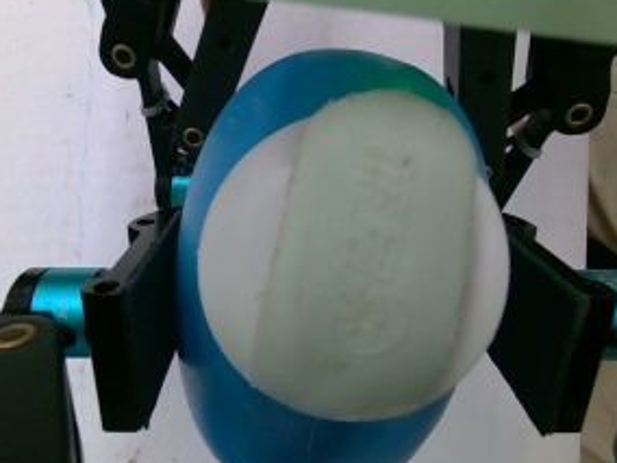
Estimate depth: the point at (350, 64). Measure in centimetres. 8.6 centimetres.
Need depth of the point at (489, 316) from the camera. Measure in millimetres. 70 millimetres.
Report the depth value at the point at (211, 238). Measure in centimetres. 7.1 centimetres.
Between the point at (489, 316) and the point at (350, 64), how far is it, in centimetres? 5.0 centimetres.
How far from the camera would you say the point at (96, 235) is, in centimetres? 27.9 centimetres.
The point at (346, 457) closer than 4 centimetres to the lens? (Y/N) N.
